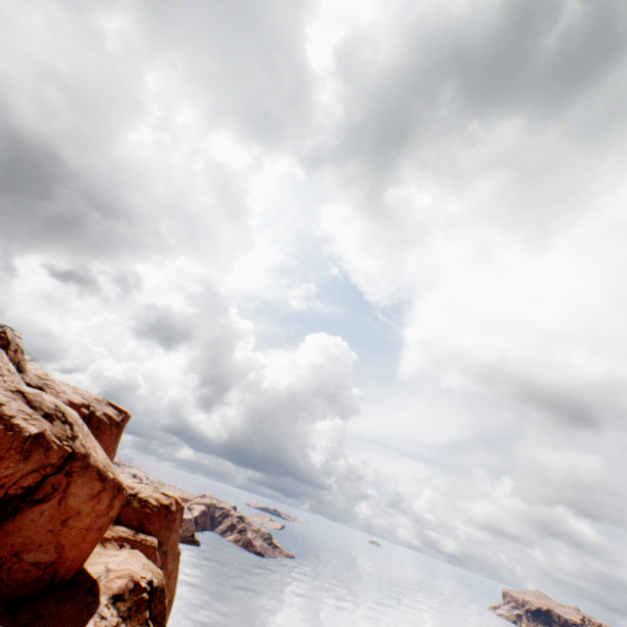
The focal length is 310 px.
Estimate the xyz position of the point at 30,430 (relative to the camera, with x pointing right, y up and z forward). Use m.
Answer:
(-20.36, -8.43, 22.58)

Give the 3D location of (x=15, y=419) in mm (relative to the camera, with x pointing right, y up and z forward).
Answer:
(-21157, -7539, 22234)

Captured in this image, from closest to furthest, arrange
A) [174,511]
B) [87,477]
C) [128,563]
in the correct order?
[87,477] < [128,563] < [174,511]

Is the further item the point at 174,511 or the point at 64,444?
the point at 174,511

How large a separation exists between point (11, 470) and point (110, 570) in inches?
541

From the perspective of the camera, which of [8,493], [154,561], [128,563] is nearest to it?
[8,493]

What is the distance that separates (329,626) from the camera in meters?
76.8

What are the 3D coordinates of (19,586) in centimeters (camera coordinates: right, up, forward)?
(-2113, -1958, 2250)

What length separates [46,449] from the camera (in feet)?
77.3

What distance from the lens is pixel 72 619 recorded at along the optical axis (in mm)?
21797

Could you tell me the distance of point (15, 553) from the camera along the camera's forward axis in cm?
2233

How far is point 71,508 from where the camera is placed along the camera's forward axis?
25328 millimetres

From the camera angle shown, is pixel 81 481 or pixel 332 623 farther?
pixel 332 623

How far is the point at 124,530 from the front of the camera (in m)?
39.5

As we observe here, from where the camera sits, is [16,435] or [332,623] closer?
[16,435]

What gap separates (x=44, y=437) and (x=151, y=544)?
1031 inches

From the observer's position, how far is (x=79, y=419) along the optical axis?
98.4 ft

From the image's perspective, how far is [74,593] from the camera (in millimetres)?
24500

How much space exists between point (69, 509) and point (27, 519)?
2619 millimetres

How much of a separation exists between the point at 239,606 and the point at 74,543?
2596 inches

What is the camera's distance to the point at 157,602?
28391mm

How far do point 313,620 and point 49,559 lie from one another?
8054 cm

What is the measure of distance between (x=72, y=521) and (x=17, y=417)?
9.91 meters
